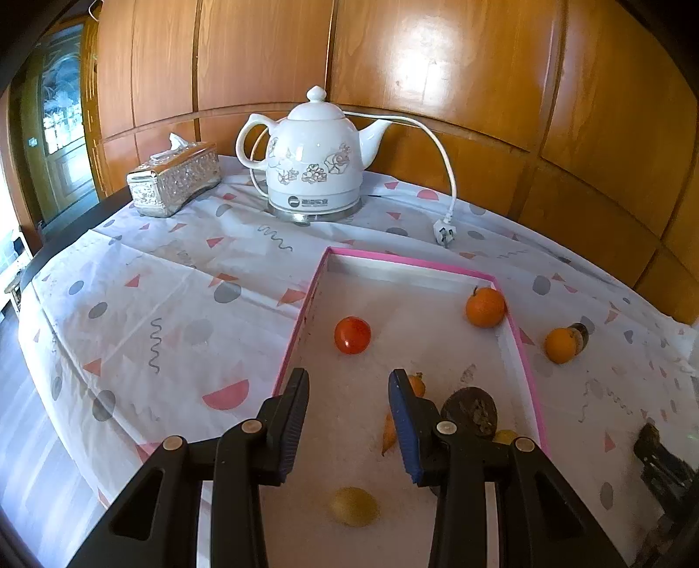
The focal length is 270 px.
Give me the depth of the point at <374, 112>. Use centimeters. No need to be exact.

Depth: 39cm.

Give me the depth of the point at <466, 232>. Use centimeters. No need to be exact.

Depth: 40cm.

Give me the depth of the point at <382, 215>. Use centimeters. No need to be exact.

Depth: 40cm.

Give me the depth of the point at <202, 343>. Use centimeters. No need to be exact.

Depth: 21cm.

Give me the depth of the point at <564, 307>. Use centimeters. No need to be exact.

Depth: 29cm.

